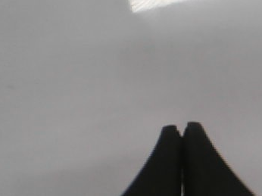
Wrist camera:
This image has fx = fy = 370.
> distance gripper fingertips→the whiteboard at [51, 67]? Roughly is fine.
I estimate 11 cm.
